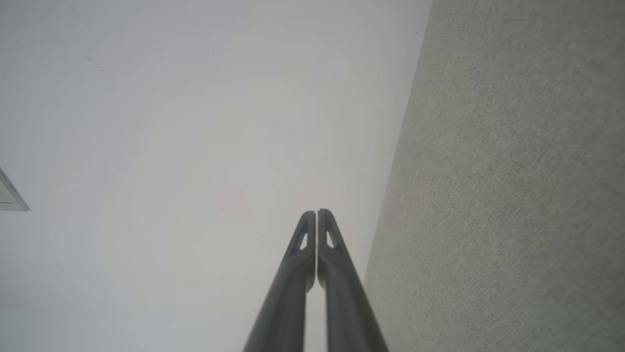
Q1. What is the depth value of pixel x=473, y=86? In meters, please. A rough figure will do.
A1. 0.20 meters

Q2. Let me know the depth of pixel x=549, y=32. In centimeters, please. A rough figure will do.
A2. 13 centimeters

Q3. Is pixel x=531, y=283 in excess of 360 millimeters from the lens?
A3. no

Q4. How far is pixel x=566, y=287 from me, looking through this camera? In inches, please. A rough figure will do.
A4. 5 inches

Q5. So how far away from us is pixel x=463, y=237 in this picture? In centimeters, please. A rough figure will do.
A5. 21 centimeters

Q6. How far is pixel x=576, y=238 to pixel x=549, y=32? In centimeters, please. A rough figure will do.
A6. 12 centimeters

